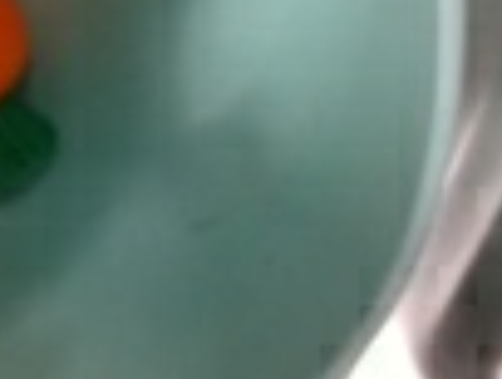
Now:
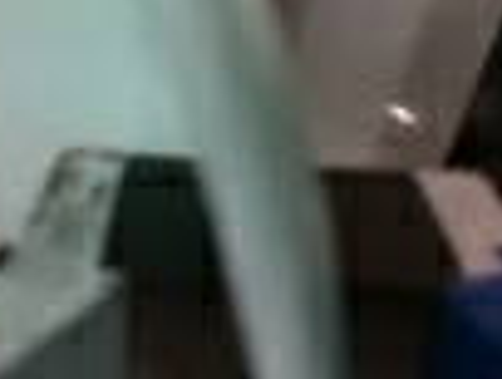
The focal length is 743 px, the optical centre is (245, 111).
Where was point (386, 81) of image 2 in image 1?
out of view
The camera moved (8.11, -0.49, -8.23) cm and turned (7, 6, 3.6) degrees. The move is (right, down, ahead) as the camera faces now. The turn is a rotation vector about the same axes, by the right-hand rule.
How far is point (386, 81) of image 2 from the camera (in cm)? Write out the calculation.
Same point in image 1: out of view, so can't triangulate
Depth ≈ 23.3 cm
